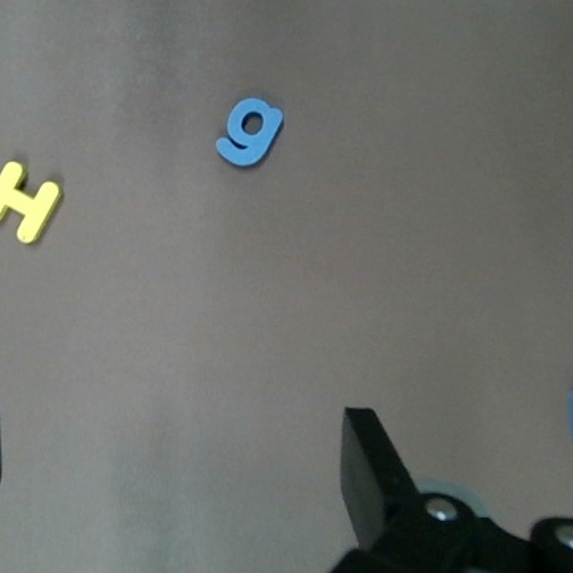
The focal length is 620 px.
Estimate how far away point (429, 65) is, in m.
0.301
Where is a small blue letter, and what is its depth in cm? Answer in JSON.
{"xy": [242, 149], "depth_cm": 29.6}
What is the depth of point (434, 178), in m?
0.300
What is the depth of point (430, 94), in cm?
30.0
